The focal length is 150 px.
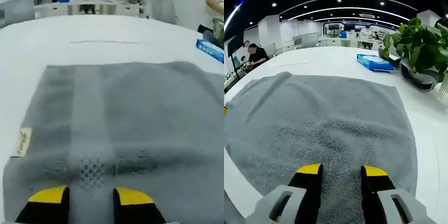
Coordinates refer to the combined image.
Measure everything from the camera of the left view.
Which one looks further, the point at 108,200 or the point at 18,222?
the point at 108,200

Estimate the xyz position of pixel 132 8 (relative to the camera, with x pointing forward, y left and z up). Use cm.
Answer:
(234.3, -44.9, 191.3)

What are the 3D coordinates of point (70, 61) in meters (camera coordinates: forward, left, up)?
(0.297, 0.083, 0.107)

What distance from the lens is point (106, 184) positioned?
0.12 m

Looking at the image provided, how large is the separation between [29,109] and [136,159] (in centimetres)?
14.7

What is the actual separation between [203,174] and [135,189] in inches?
3.13

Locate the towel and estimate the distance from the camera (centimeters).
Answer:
[154,138], 15.5 centimeters

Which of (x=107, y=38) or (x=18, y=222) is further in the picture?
(x=107, y=38)

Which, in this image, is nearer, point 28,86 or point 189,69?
point 28,86

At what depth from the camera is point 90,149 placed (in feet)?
0.45

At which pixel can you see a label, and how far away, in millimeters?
(22, 142), 143 millimeters

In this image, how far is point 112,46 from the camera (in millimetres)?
377

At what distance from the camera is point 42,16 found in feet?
6.28

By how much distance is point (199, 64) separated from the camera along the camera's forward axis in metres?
0.39

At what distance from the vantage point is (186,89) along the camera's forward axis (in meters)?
0.24

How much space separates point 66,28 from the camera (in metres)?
0.52

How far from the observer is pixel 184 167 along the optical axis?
0.14 m

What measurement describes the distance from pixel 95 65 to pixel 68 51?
4.49 inches

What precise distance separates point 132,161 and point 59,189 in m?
0.07
